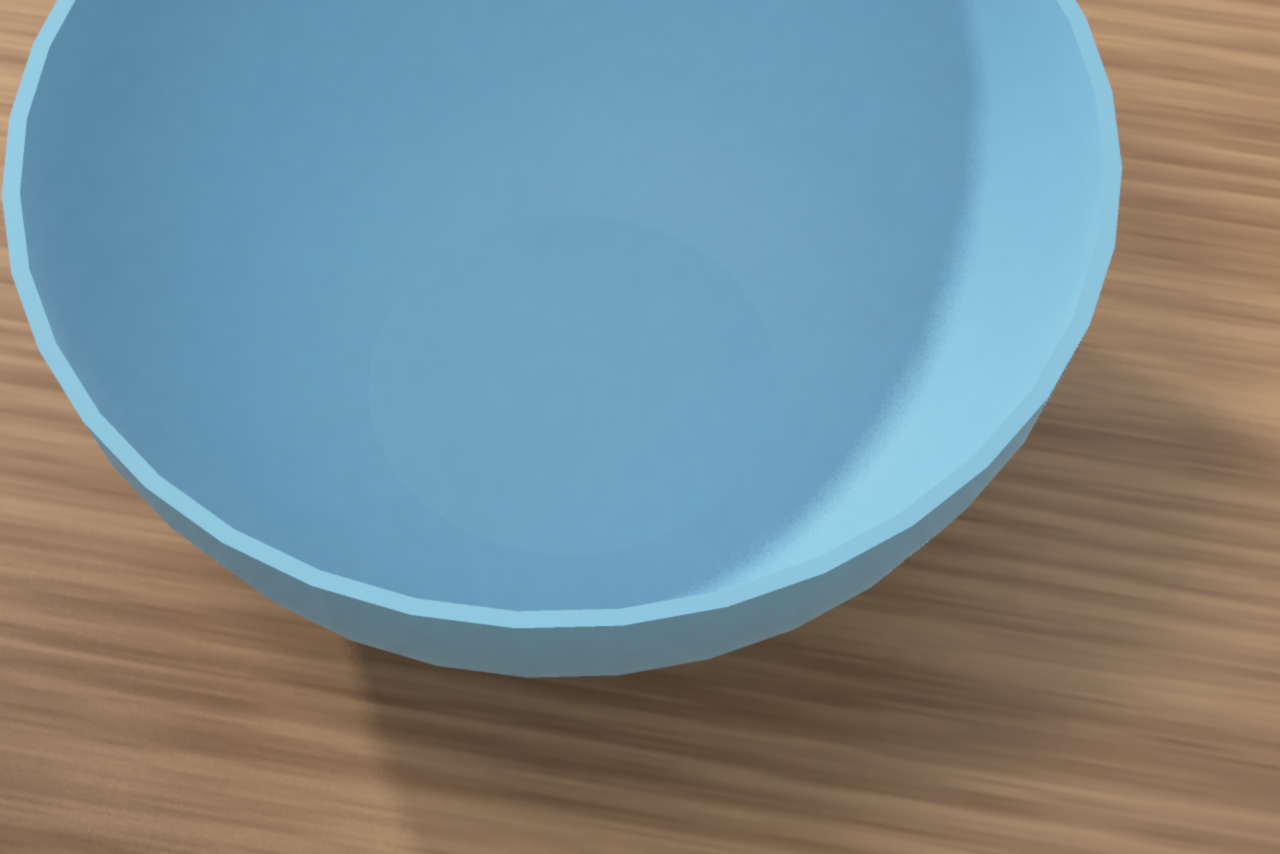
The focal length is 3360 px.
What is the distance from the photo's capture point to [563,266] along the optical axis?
0.645m

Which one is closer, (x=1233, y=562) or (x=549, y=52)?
(x=1233, y=562)

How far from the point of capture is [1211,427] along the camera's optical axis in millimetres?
629

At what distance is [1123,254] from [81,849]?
228 millimetres

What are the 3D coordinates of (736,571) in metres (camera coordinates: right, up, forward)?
(0.017, -0.026, 0.601)

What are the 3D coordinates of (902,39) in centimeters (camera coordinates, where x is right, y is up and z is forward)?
(4.9, 7.2, 62.7)

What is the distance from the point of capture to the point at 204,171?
0.625 m

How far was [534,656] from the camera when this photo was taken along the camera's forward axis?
1.743 ft

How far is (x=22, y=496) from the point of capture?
0.622 m

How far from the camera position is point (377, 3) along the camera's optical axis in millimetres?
642

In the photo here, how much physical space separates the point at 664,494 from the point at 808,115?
81mm

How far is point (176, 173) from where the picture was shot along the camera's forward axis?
0.619 metres

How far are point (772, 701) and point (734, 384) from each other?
0.065 meters

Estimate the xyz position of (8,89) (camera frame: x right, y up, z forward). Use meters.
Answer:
(-0.127, 0.068, 0.675)

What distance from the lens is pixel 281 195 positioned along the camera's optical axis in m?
0.637

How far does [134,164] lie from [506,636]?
0.138m

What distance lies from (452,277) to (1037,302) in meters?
0.120

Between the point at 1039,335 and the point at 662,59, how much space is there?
0.365 feet

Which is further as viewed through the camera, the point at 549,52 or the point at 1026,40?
the point at 549,52

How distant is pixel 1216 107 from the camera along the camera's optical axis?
67.0 cm
